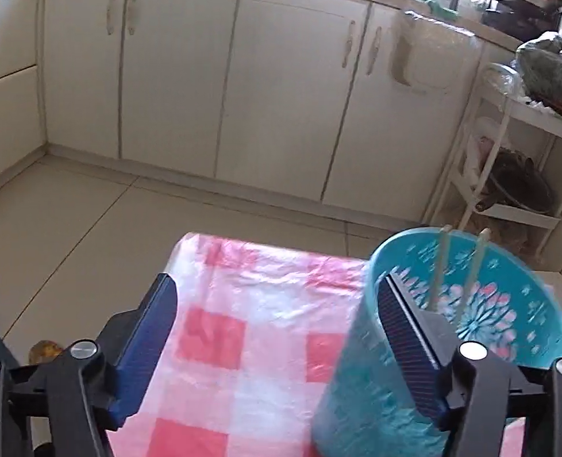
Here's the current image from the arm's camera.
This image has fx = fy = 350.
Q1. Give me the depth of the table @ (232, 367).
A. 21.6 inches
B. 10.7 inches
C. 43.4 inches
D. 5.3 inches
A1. B. 10.7 inches

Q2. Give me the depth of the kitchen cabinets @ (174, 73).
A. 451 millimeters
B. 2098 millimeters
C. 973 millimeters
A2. C. 973 millimeters

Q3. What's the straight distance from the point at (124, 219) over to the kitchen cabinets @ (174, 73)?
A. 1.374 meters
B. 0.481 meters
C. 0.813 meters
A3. B. 0.481 meters

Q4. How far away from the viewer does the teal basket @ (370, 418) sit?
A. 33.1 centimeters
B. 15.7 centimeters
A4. B. 15.7 centimeters

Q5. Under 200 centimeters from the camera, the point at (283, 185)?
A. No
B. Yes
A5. B. Yes

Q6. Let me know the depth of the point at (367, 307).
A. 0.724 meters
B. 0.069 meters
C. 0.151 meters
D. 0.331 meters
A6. C. 0.151 meters

